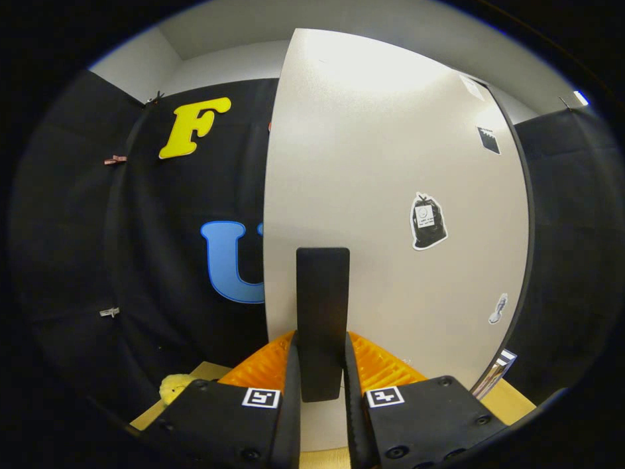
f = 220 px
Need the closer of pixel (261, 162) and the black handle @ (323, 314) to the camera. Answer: the black handle @ (323, 314)
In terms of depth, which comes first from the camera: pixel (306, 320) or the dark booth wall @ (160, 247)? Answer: pixel (306, 320)
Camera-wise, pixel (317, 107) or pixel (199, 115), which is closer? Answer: pixel (317, 107)
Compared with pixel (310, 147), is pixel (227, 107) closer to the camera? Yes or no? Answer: no
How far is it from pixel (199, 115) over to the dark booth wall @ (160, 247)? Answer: ~58.1 centimetres
